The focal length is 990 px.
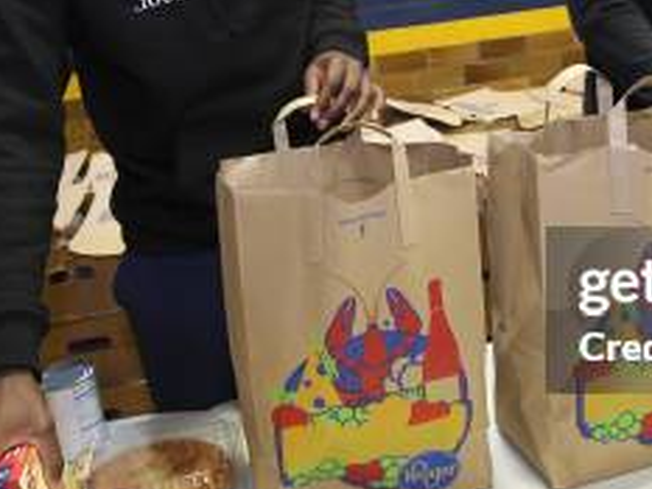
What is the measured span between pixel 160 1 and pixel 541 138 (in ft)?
1.66

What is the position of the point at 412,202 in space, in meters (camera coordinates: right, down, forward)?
(0.08, -0.04, 0.90)

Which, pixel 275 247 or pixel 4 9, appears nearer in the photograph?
pixel 275 247

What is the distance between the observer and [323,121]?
111cm

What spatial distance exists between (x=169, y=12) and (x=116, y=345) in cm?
174

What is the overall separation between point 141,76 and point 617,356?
0.66m

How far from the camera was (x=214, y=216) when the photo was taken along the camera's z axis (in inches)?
52.5

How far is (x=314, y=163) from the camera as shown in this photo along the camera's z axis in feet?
3.30

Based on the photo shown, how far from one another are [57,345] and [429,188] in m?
2.08

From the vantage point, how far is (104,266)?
2.66m

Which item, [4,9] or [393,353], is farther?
[4,9]

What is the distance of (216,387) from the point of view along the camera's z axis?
4.61 feet

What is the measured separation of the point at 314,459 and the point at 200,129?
0.48 metres

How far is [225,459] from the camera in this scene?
45.4 inches

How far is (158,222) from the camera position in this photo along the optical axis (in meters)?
1.36

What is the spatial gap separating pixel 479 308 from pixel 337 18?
0.55 meters

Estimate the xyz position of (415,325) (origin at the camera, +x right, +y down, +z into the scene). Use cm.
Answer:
(9, 7, 95)

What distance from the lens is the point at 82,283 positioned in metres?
2.71

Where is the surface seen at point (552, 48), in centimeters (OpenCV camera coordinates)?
(112, -97, 477)

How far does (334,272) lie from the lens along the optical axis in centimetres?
93
